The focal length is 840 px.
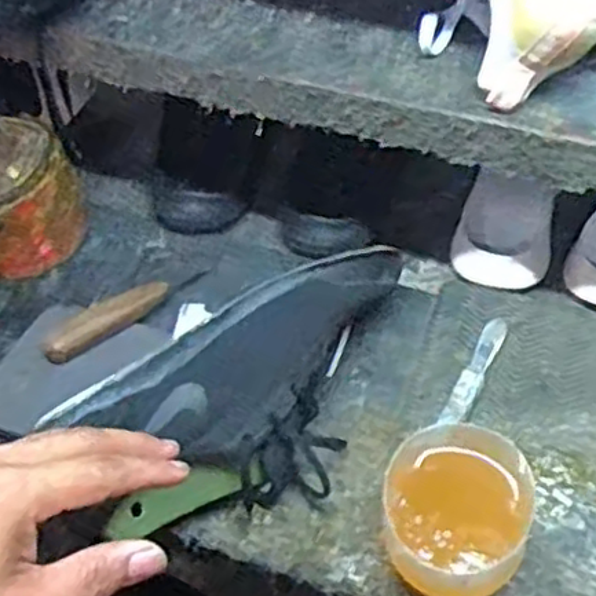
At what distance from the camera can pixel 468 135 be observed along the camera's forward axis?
0.532 m

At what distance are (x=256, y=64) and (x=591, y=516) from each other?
374 mm

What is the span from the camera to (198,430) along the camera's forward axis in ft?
1.789

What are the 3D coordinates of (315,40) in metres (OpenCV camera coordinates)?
(0.013, -0.177, 0.578)

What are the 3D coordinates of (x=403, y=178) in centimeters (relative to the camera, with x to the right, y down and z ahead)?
(10.3, -11.6, 80.8)

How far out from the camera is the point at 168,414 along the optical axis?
1.786 feet

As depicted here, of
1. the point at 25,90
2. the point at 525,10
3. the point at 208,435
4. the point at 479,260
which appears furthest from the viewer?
the point at 25,90

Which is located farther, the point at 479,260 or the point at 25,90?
the point at 25,90

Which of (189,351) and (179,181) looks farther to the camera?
(179,181)

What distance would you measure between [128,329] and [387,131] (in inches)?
10.64

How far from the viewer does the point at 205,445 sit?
0.543m

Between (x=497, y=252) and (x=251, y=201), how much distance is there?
0.217 metres

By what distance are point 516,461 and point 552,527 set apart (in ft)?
0.225

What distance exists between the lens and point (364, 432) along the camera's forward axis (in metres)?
0.615

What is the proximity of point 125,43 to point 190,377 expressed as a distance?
0.788ft

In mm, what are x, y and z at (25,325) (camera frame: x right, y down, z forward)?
(-222, 22, 700)

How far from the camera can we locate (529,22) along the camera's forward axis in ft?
1.566

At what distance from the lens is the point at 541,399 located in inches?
23.85

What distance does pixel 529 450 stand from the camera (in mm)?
578

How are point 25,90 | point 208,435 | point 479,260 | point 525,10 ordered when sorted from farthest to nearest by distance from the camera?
point 25,90 → point 479,260 → point 208,435 → point 525,10

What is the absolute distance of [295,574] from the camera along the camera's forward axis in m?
0.557

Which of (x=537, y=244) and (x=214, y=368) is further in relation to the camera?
(x=537, y=244)

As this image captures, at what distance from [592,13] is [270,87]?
212mm
